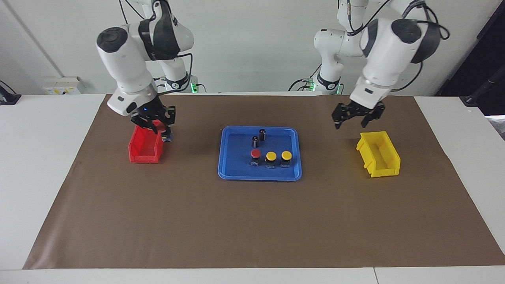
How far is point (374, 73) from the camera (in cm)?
58.8
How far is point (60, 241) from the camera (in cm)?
81.6
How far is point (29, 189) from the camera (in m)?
0.922
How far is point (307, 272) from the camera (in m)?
0.777
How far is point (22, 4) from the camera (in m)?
1.436
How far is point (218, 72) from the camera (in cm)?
189.6
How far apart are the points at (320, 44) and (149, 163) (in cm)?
94.2
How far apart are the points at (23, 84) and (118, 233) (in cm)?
186.1
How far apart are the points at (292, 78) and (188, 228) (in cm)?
147.4
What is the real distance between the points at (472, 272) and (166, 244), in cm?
101.6
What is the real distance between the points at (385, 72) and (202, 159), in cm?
72.6
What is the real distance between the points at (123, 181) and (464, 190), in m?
1.356
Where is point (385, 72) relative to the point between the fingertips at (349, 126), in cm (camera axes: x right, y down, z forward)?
-0.5, -11.5, -22.6
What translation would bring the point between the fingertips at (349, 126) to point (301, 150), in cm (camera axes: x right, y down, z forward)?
-11.1, 8.7, 24.4
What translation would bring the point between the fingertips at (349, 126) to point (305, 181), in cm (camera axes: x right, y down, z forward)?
-11.0, 20.9, 16.2
